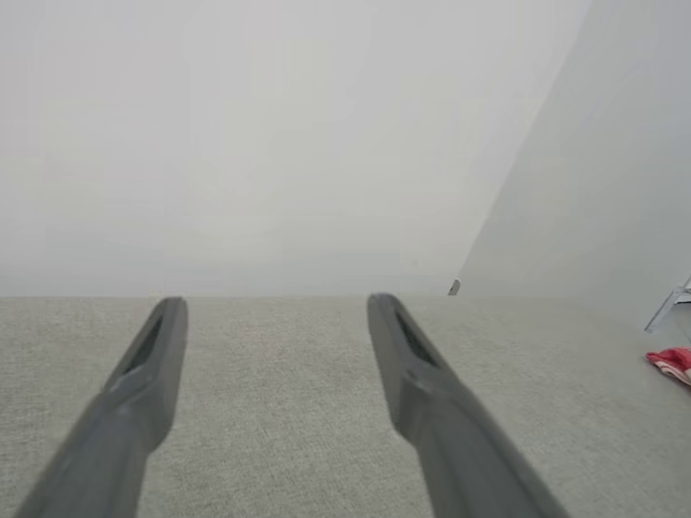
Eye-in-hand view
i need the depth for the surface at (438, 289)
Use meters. About 0.778 m.
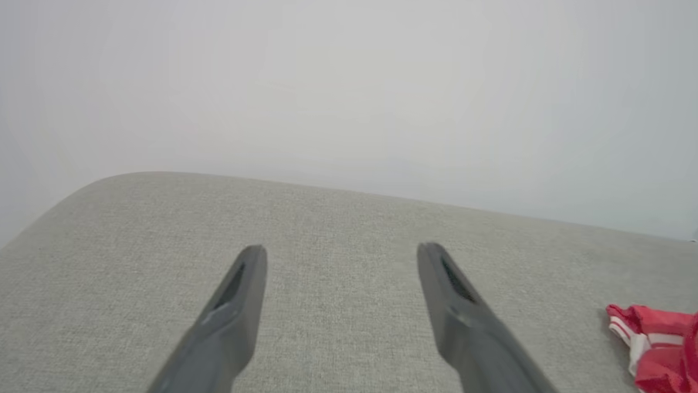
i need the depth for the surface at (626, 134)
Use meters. About 0.620 m.
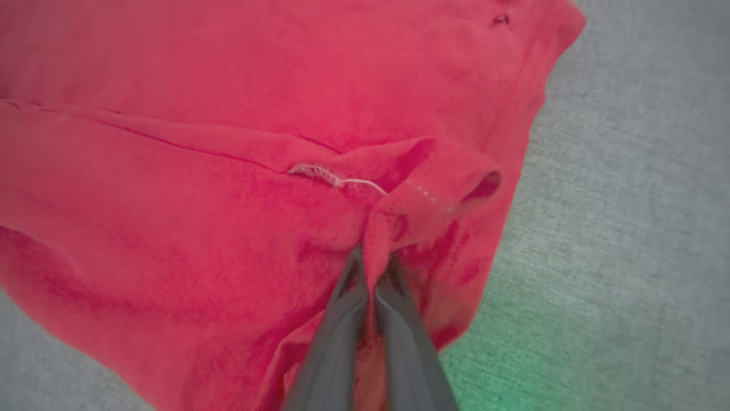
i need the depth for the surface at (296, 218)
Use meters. About 0.109 m.
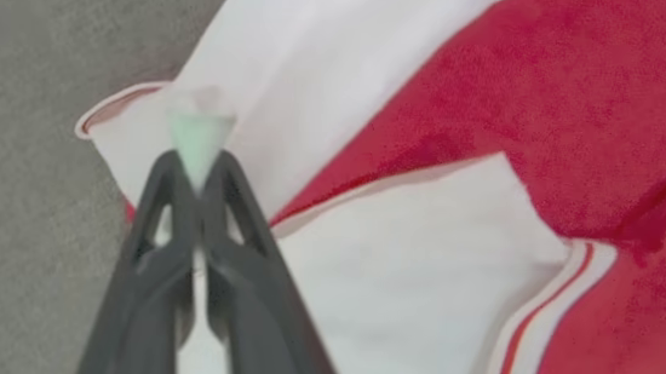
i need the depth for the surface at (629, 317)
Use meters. About 0.262 m.
